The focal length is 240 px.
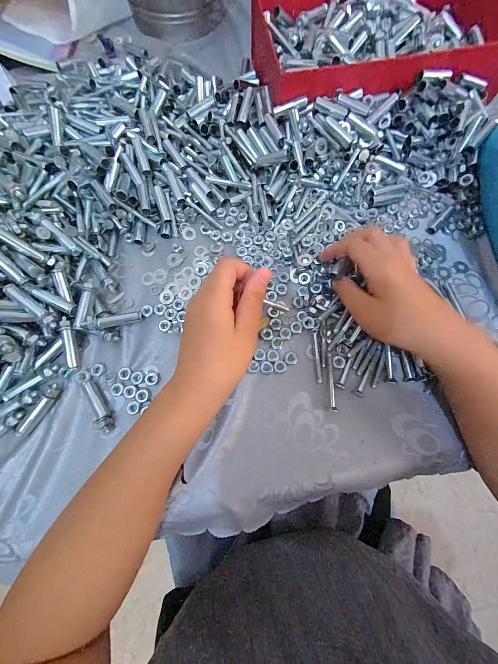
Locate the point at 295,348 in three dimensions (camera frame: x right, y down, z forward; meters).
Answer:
(0.050, 0.017, 0.261)

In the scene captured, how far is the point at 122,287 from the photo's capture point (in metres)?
0.280

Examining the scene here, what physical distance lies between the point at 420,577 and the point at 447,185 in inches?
19.08

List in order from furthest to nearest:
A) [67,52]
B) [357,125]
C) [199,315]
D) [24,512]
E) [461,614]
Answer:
[67,52] → [461,614] → [357,125] → [24,512] → [199,315]

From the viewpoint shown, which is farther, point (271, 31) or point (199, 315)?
point (271, 31)

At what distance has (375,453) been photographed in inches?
9.22

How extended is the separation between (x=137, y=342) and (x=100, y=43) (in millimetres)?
485

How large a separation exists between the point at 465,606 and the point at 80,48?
98.5cm

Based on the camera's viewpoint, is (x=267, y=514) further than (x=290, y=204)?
No

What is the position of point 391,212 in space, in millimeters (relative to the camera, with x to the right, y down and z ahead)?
(176, -148, 302)

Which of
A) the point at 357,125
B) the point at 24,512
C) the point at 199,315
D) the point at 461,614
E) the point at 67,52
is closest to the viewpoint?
the point at 199,315

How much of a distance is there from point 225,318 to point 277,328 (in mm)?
94

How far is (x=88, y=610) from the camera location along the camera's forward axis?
0.170 meters

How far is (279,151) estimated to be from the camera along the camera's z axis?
29.1 centimetres

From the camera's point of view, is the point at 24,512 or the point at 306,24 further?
the point at 306,24

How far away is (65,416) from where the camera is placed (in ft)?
0.783

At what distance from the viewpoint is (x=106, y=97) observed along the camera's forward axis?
0.312 metres

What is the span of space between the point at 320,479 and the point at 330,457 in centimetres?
2.2

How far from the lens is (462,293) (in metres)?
0.272

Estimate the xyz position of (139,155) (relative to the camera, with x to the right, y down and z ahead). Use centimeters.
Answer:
(-13.1, -21.1, 29.1)

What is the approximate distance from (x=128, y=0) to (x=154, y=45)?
77 mm

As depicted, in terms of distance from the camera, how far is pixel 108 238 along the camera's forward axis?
293 mm

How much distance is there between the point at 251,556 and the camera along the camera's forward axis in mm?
295
